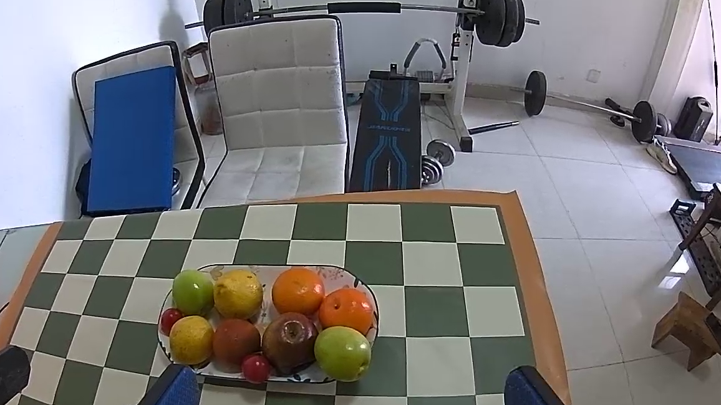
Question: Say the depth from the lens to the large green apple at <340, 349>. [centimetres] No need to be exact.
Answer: Approximately 37 centimetres

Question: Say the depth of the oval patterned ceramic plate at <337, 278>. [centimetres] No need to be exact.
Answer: Approximately 49 centimetres

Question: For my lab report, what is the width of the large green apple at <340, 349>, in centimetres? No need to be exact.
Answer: Approximately 6 centimetres

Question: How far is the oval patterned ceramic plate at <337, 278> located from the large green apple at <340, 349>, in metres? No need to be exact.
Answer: Approximately 0.13 metres

